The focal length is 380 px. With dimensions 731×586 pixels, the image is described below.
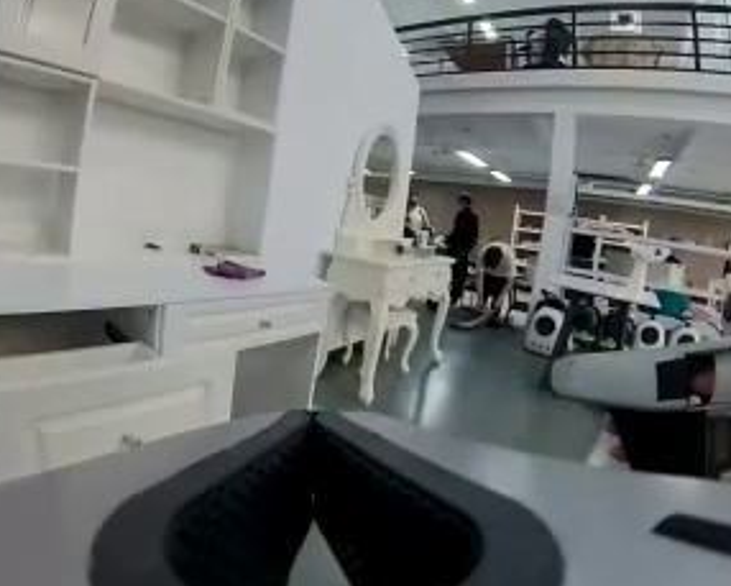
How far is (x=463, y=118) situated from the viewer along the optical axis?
4.68 meters

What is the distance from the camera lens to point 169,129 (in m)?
1.20

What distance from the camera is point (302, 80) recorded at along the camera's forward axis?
1687 millimetres

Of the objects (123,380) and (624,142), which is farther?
(624,142)

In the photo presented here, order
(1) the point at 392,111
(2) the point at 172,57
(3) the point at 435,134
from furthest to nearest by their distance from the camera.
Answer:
(3) the point at 435,134 → (1) the point at 392,111 → (2) the point at 172,57

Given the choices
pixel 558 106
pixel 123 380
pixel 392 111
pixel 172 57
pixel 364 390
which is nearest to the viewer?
pixel 123 380

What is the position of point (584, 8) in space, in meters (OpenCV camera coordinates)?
(2.675, -3.140, 3.524)

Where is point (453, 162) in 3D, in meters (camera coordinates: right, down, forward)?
(1.445, -2.041, 5.916)

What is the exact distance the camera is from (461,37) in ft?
14.24

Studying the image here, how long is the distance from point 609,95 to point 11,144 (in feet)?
15.76

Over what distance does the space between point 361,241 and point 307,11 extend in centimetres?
127.8

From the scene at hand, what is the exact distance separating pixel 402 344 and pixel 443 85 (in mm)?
3352

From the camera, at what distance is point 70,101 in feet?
2.76

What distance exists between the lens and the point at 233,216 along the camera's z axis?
1.48 m

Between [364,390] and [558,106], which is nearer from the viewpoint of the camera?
[364,390]

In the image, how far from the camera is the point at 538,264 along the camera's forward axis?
13.529 ft

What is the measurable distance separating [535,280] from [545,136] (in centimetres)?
215.6

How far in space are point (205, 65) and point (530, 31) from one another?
188.02 inches

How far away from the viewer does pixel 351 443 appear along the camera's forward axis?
9.7 cm

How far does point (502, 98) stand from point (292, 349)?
408.3 cm

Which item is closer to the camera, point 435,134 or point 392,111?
point 392,111

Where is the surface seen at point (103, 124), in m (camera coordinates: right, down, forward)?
(-0.842, -0.529, 0.989)

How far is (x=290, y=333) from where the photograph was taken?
1136 millimetres
